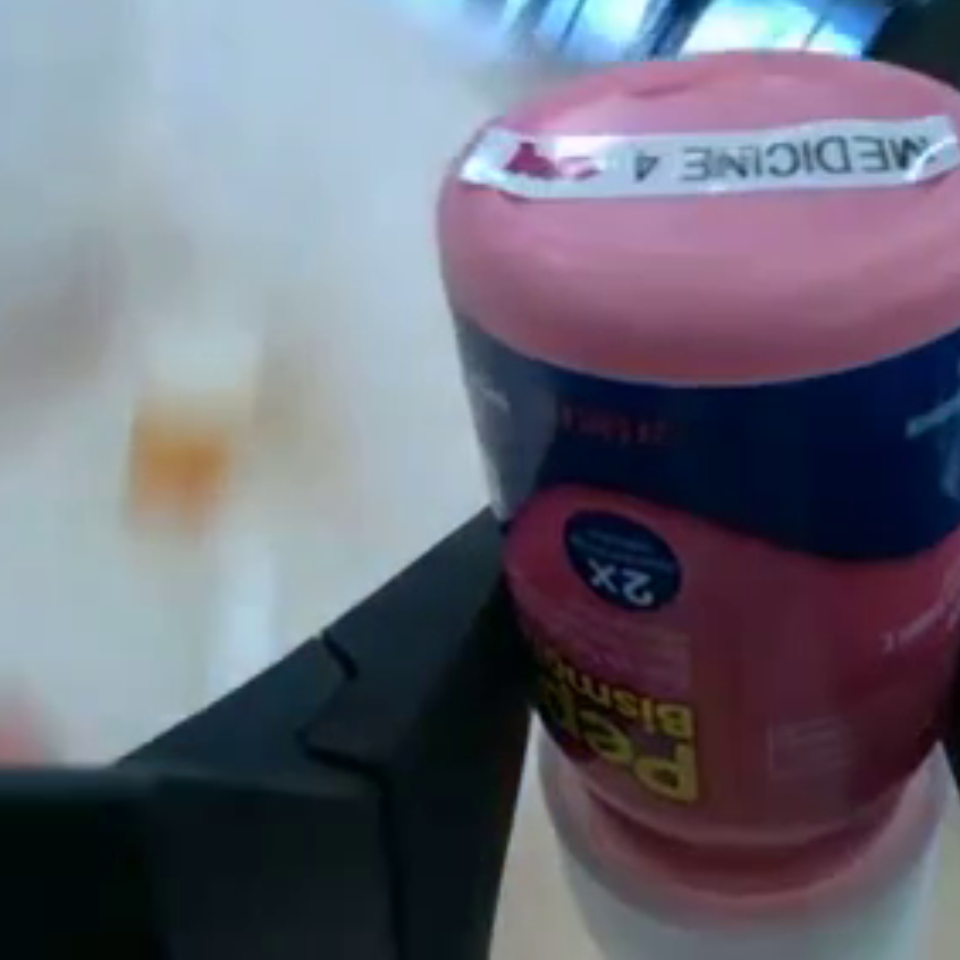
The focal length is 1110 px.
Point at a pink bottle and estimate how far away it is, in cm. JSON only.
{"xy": [737, 216], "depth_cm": 6.6}
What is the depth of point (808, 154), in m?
0.071
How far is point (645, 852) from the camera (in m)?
0.090
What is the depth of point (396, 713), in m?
0.064
